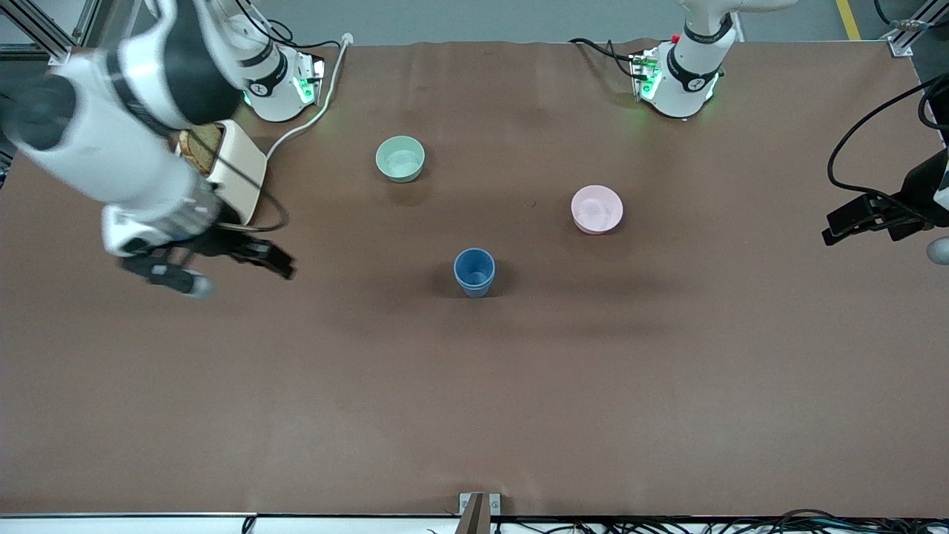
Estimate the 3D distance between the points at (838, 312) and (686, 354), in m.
0.363
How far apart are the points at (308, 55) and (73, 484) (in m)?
1.140
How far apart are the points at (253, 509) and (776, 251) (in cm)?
127.2
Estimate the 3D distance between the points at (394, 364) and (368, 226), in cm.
34.4
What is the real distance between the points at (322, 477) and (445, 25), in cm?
223.2
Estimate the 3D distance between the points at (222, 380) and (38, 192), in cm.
72.8
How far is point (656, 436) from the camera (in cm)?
100.3
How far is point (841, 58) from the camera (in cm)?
134.3
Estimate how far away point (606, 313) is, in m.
1.097
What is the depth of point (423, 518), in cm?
96.7
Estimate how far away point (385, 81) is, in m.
1.339
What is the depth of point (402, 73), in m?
1.348
